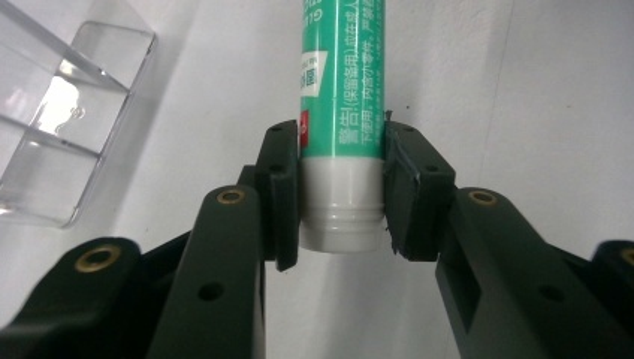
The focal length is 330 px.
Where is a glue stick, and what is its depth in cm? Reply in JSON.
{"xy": [341, 45], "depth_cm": 8.6}
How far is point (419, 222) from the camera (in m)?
0.079
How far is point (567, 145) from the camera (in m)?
0.151
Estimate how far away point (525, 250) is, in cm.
6.0
